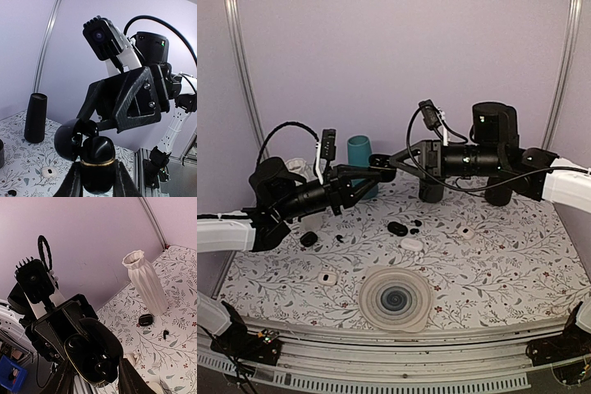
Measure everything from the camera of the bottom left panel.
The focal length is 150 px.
sideways move to the white vase at (146,281) (millimetres; count right as positive): +151
Euclidean distance to the glossy black earbud at (104,366) from fingertips (millimetres): 7
